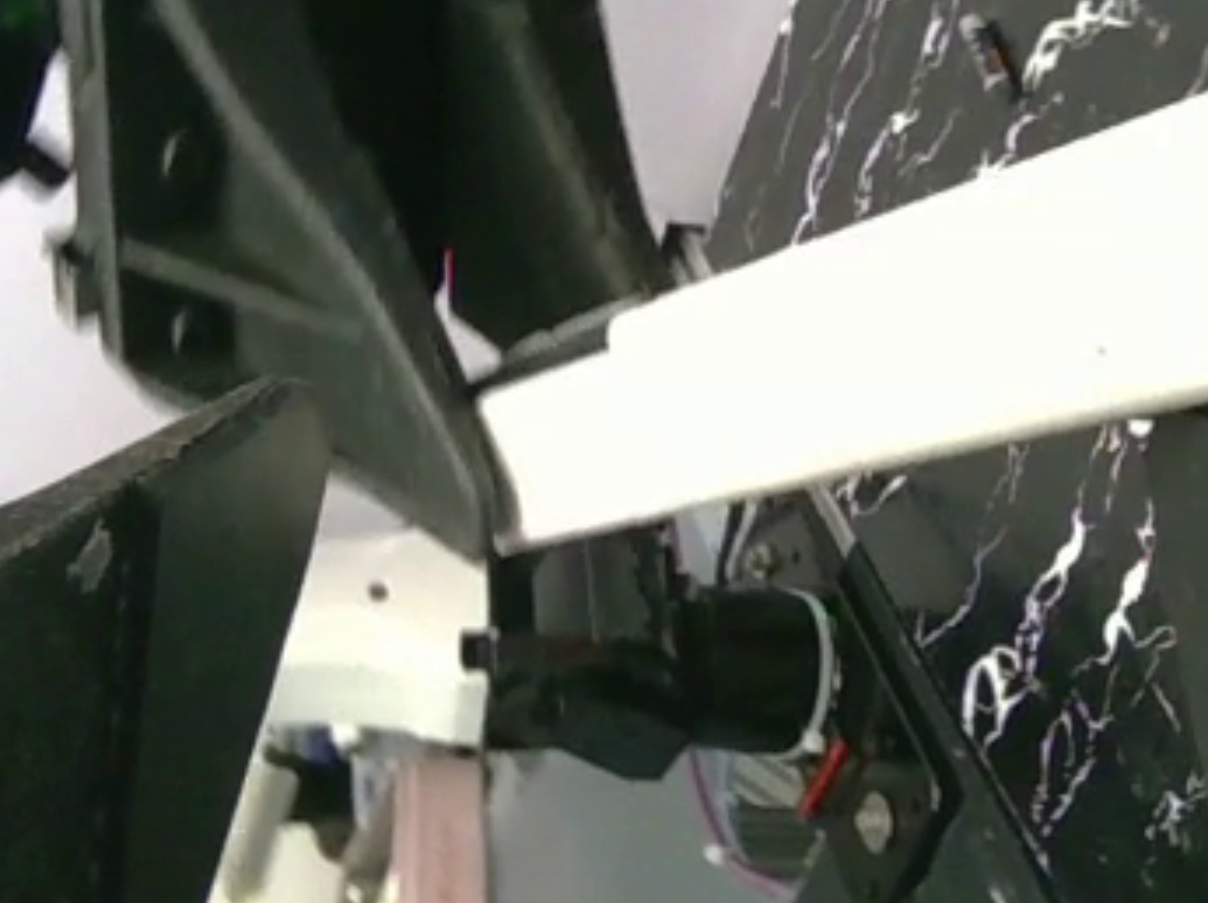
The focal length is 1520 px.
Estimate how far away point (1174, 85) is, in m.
0.482
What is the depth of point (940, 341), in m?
0.140
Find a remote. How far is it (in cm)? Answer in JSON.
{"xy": [1003, 306], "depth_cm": 13.4}
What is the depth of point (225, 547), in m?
0.126
